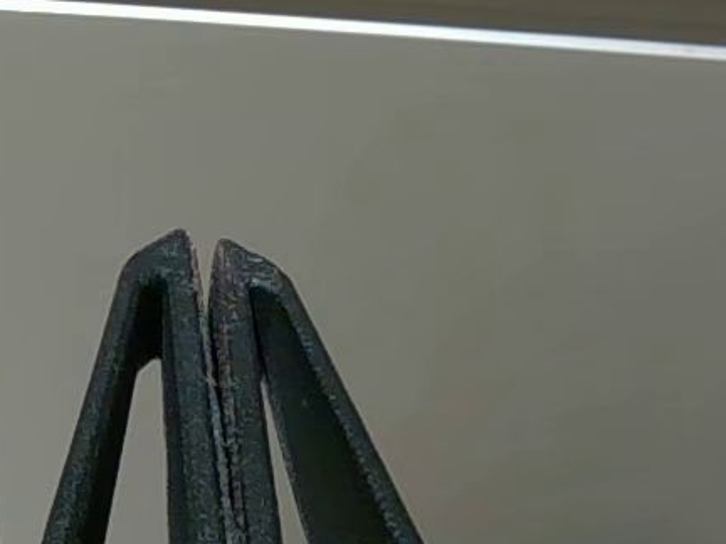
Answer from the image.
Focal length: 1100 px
the depth at pixel column 662, row 51? Tell me briefly.
Roughly 29.1 centimetres from the viewpoint.
distance from camera to pixel column 14, row 452? Answer in a sentence.
It's 38.0 centimetres away.
Is pixel column 666, row 304 out past 50 centimetres from the camera?
No
